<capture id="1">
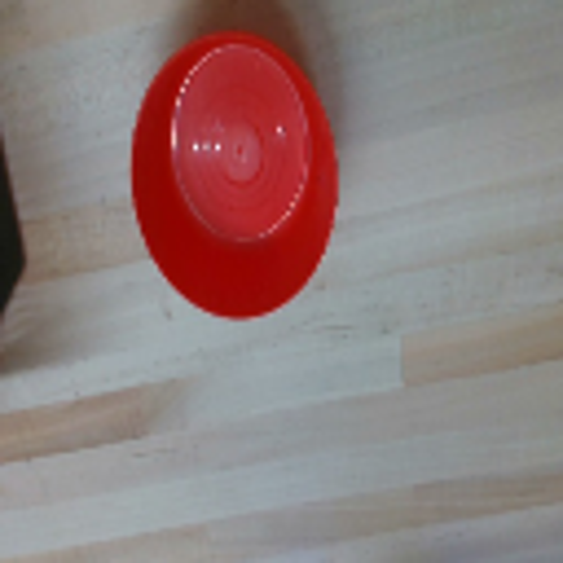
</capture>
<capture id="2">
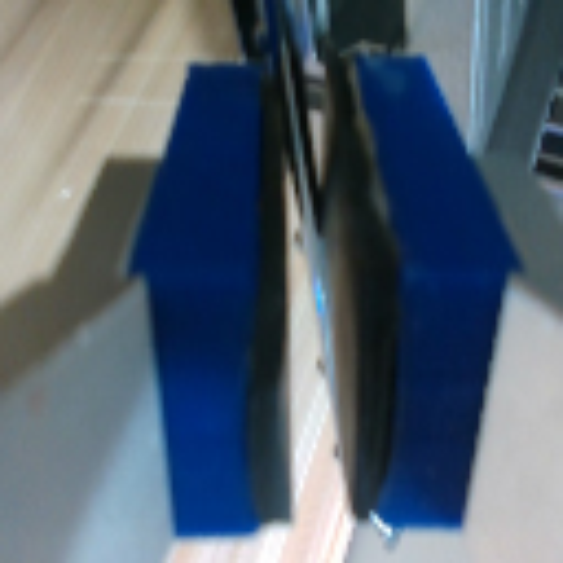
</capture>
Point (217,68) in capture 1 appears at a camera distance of 326 millimeters.
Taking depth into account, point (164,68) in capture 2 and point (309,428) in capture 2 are 249 millimeters apart.
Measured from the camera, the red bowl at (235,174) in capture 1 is 344 millimeters away.
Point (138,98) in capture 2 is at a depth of 183 millimeters.
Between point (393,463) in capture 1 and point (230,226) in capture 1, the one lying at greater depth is point (393,463) in capture 1.
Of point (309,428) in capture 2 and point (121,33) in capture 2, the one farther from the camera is point (309,428) in capture 2.
